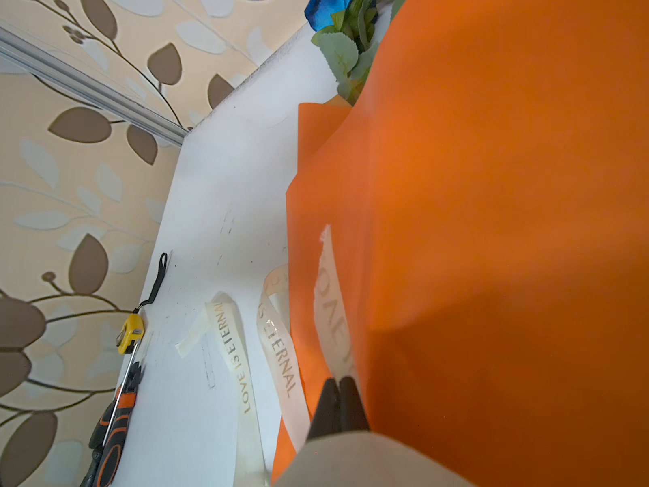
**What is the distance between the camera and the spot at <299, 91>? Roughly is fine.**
337 mm

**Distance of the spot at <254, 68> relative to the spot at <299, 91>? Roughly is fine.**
221 mm

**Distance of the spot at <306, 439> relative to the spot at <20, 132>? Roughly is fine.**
745 mm

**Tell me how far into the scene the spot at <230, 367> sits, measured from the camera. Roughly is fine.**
288 mm

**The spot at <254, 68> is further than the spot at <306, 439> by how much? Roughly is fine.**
427 mm

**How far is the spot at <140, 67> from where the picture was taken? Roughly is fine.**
534 mm

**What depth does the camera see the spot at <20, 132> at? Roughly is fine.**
520 mm

